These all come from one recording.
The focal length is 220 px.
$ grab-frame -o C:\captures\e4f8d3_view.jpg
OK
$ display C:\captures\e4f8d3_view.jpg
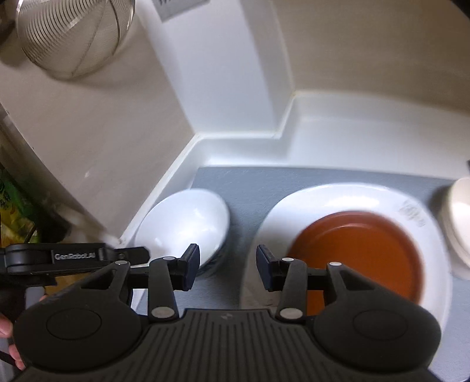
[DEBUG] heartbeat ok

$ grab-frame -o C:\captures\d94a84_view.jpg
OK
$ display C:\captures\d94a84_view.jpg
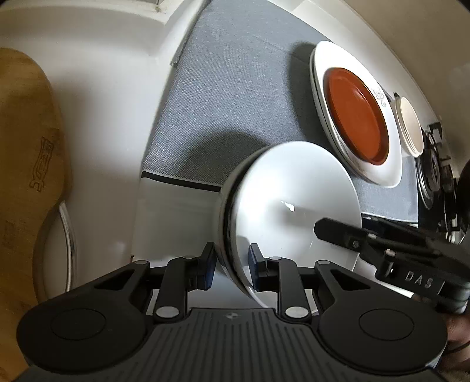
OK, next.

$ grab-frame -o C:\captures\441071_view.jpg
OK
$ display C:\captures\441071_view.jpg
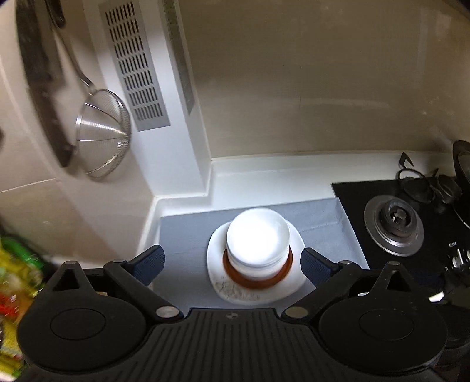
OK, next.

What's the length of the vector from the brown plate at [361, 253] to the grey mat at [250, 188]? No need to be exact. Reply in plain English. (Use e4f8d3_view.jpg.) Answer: It comes to 0.17 metres.
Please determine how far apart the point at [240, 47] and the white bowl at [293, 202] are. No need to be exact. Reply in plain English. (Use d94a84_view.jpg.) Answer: Just about 0.19 metres.
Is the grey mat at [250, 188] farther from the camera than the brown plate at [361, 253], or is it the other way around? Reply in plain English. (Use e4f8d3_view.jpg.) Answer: The grey mat, it's more distant.
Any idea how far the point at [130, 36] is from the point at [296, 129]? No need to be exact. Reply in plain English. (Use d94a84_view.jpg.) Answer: roughly 0.20 metres
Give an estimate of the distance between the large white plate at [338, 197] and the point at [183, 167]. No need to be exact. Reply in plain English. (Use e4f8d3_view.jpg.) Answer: Approximately 0.22 metres.
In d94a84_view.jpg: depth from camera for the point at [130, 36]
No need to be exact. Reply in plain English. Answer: Maybe 0.15 metres.
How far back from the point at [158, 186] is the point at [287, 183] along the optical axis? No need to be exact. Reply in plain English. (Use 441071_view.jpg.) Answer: It's 0.09 metres farther away.
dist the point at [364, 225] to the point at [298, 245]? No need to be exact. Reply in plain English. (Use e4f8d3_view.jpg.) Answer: ~0.08 metres
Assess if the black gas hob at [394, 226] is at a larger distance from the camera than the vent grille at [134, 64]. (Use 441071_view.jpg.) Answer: Yes
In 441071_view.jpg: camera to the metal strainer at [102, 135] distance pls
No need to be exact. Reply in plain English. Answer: Looks like 0.30 metres.
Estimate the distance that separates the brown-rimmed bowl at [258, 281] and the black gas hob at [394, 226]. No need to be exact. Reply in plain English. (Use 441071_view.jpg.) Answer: Around 0.37 metres, point to point.
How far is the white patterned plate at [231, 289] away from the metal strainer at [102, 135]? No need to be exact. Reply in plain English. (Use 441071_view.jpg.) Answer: Around 0.37 metres.
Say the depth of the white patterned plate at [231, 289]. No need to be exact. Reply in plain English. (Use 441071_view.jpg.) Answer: Around 0.42 metres.
